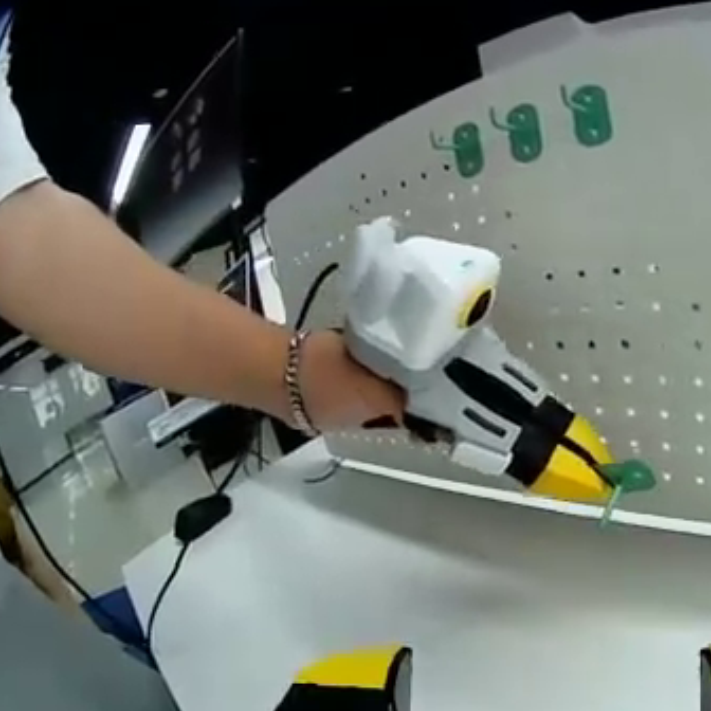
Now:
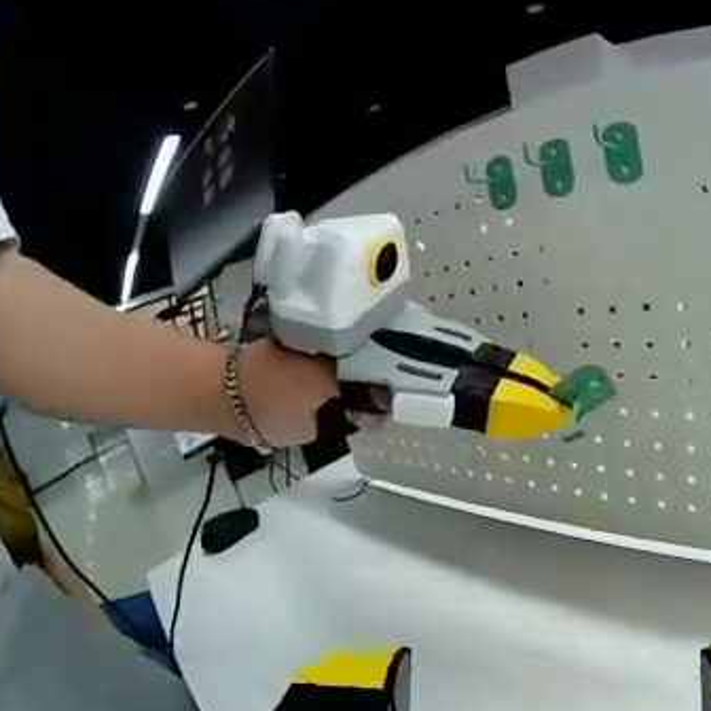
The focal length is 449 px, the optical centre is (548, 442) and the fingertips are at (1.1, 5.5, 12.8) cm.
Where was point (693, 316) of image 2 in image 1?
[665, 278]
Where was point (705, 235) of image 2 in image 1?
[677, 198]
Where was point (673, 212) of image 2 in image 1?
[644, 174]
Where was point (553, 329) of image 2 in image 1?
[521, 295]
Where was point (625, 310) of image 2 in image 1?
[594, 273]
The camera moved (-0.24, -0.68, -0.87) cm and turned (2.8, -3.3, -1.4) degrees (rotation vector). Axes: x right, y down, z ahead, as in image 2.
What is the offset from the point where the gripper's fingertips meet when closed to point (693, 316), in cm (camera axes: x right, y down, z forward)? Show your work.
In image 1: (665, 278)
Lens distortion: too large to triangulate
Depth: about 27.9 cm
Right of the camera: about 9.6 cm
Down from the camera: about -8.4 cm
Offset = (right, down, depth) - fingertips = (9.6, -8.4, 27.9) - (1.1, 5.5, 12.8) = (8.5, -13.9, 15.1) cm
Between the fingers? no
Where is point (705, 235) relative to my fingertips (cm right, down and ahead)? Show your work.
In image 1: (677, 198)
Lens distortion: too large to triangulate
Depth: about 25.1 cm
Right of the camera: about 10.0 cm
Down from the camera: about -13.1 cm
Offset = (right, down, depth) - fingertips = (10.0, -13.1, 25.1) - (1.1, 5.5, 12.8) = (8.9, -18.6, 12.3) cm
Between the fingers? no
